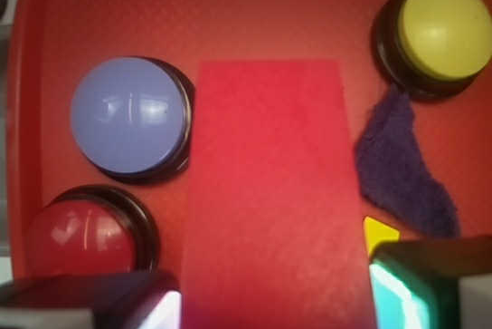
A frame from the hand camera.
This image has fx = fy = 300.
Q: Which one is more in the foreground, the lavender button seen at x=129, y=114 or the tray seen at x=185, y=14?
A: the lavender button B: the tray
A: A
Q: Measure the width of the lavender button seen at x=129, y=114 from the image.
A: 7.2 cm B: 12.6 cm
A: A
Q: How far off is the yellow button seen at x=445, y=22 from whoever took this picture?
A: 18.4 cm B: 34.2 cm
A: A
